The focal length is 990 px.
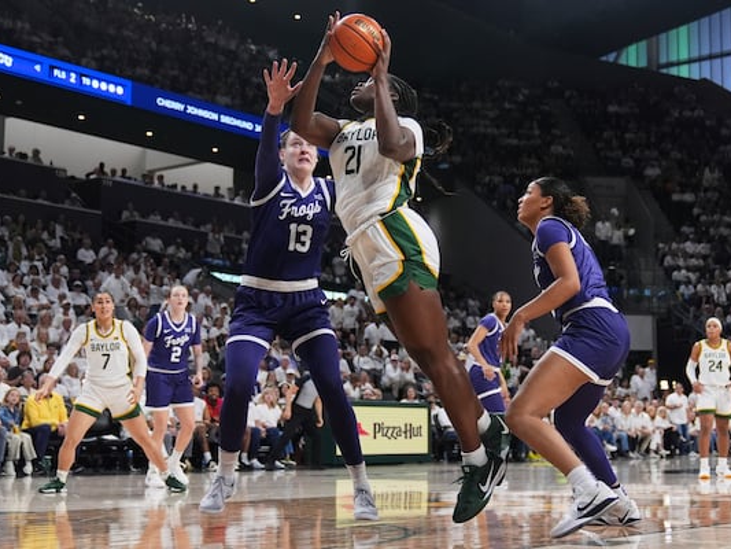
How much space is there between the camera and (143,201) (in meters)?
25.1

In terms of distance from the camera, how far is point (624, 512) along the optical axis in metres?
5.07

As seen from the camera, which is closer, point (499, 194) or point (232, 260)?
point (232, 260)

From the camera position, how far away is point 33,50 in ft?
69.8

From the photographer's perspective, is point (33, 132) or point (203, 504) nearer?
point (203, 504)

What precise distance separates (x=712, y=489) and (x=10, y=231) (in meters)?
15.4

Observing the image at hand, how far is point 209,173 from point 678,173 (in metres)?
14.5

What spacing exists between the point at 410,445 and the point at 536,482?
5944 millimetres

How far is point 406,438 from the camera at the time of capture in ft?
51.9

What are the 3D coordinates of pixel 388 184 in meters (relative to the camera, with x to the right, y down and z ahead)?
(0.11, -0.44, 4.85)

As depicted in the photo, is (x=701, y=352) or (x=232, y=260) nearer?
(x=701, y=352)

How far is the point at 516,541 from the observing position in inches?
175

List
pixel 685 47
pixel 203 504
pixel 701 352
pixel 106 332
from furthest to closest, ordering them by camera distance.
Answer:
pixel 685 47
pixel 701 352
pixel 106 332
pixel 203 504

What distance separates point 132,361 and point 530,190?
4.98 metres

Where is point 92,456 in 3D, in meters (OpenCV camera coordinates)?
(-3.72, 2.48, 13.58)

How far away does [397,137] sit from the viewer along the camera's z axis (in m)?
4.58

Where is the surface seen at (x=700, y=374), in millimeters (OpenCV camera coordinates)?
(3860, 1147, 11370)

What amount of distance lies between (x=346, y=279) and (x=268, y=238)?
2012cm

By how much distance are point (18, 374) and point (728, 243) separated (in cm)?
2131

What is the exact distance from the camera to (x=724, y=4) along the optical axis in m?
34.1

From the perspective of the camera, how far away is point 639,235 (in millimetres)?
28285

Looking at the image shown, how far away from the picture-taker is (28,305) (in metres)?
16.4

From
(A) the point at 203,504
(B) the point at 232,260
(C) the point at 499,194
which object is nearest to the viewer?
(A) the point at 203,504
